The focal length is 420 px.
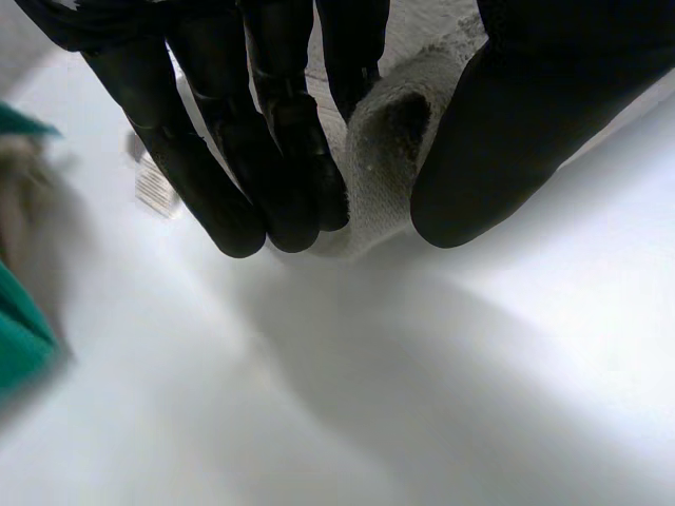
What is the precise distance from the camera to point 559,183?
165mm

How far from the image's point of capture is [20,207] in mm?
317

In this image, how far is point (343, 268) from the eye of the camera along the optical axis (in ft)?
0.637
